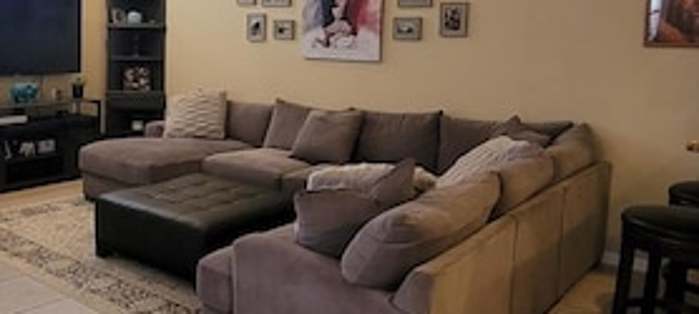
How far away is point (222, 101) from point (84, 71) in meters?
1.49

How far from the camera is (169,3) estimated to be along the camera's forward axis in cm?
628

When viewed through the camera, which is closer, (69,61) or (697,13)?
(697,13)

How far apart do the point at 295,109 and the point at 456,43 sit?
133 cm

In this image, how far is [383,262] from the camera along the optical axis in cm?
236

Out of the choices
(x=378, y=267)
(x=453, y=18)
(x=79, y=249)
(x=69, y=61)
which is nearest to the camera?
(x=378, y=267)

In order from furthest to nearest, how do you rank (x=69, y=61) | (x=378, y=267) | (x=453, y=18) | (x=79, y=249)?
(x=69, y=61) → (x=453, y=18) → (x=79, y=249) → (x=378, y=267)

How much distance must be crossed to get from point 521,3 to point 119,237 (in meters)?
2.88

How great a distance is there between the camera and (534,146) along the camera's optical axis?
11.9 ft

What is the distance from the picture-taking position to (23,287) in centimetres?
340

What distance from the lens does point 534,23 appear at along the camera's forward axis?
4606 mm

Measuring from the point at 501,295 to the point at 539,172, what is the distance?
0.69 metres

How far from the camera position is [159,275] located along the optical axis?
3.75 metres

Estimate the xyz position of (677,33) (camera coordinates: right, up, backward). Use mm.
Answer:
(1732, 694, -4220)

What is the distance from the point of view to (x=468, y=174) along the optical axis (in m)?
3.28

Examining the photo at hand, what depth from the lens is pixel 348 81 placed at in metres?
5.39

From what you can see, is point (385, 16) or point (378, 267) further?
point (385, 16)

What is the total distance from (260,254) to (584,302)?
197cm

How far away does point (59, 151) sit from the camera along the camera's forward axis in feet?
18.5

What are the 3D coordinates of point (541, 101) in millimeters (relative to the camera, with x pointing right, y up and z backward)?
(1142, 361, -4651)

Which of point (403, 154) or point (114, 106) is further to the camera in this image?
point (114, 106)

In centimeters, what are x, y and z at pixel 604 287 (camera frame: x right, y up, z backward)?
(130, -68, -416)

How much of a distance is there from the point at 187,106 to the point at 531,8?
2.74m
